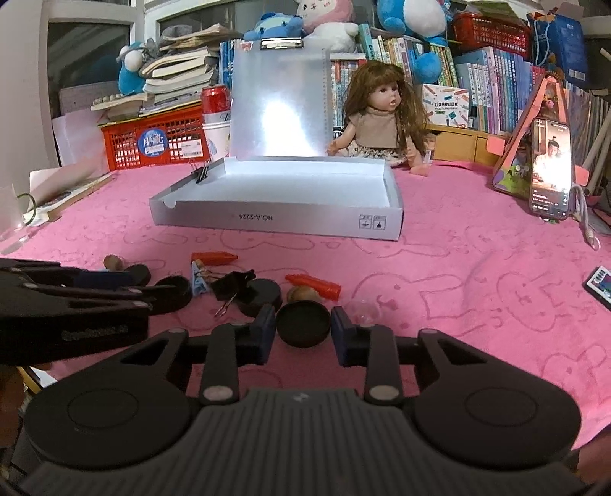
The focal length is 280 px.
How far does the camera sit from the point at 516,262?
24.3 centimetres

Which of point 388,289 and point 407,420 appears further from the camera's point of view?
point 388,289

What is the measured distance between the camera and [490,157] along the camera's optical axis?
0.555 m

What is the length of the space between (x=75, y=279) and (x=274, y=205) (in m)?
0.201

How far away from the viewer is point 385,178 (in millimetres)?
429

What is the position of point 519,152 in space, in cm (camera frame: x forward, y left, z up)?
(38.5, -39.4, 16.6)

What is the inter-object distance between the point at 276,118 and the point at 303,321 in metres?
0.532

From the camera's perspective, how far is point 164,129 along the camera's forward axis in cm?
64.3

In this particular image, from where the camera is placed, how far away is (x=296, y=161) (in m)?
0.493

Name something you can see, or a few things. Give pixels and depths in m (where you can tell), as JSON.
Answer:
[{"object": "clear ball", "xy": [365, 309]}, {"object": "open grey box", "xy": [275, 221], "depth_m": 0.301}, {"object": "stand", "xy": [514, 166], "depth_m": 0.403}, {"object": "glass", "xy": [12, 221]}]

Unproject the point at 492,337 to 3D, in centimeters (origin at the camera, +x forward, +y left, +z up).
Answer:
(16.5, -13.8, -6.9)

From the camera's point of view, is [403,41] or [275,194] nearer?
[275,194]

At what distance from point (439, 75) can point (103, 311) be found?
719 millimetres

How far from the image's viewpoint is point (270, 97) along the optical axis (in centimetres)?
57.5

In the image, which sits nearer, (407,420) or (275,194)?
(407,420)

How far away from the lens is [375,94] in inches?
19.08

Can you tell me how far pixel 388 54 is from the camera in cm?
56.5

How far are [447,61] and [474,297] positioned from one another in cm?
63.8
